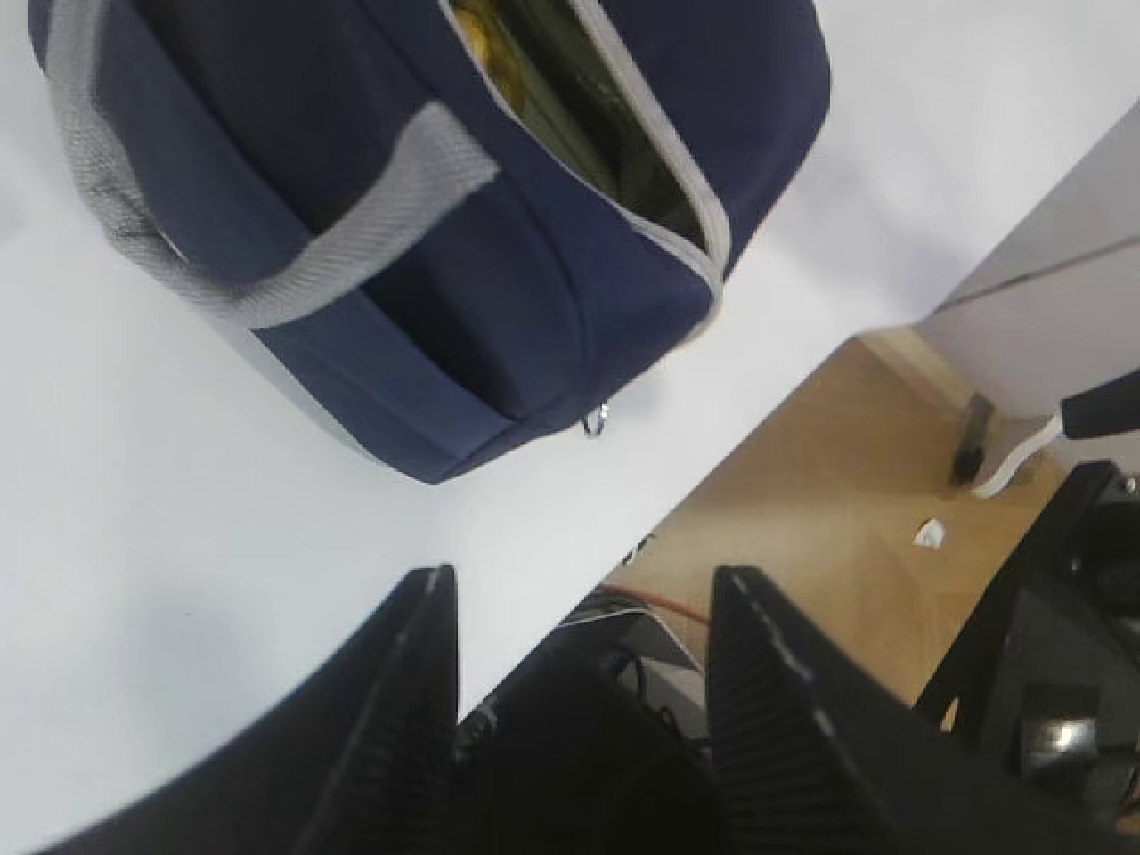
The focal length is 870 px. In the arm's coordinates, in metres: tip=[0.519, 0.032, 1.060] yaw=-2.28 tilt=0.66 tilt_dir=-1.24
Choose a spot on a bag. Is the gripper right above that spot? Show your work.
Bag: at (447, 268)
Where the gripper would land: (339, 593)
Offset right in the picture ≈ 0.004 m
Offset up in the picture ≈ 0.095 m
Picture right, in the arm's axes = (cos(yaw), sin(yaw)) = (cos(-2.28), sin(-2.28)) = (-0.651, -0.759)
Picture up, in the arm's axes = (-sin(yaw), cos(yaw)) = (0.759, -0.651)
Move = offset right · picture right + offset up · picture up = 0.004 · (-0.651, -0.759) + 0.095 · (0.759, -0.651) = (0.070, -0.065) m
Target = tip + move = (0.519, 0.032) + (0.070, -0.065) = (0.589, -0.033) m
Length of the move = √(0.070² + (-0.065)²) = 0.096 m
Lined up (within 0.02 m)? 0.096 ≥ 0.02, so no
